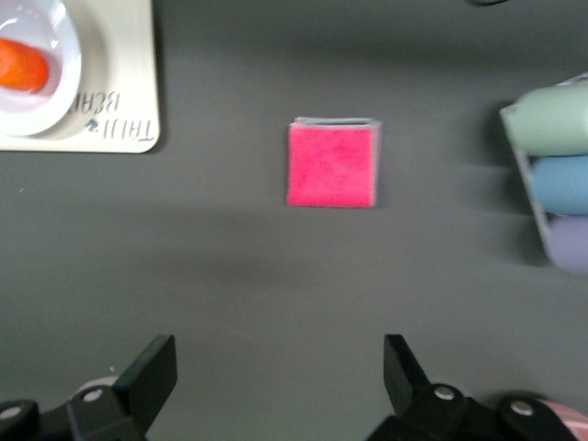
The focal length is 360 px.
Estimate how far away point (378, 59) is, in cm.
46.9
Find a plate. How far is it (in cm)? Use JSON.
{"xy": [64, 84], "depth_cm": 49.2}
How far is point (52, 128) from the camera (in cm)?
53.5
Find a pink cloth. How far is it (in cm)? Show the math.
Pixel: (331, 165)
Endpoints: (288, 162), (377, 163)
Span in the image = √((377 - 288)² + (163 - 162)²) = 89 px
True span ≈ 12.3 cm
Distance = focal length × true span / span in the image = 360 × 12.3 / 89 = 49.8 cm
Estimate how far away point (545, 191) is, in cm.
40.6
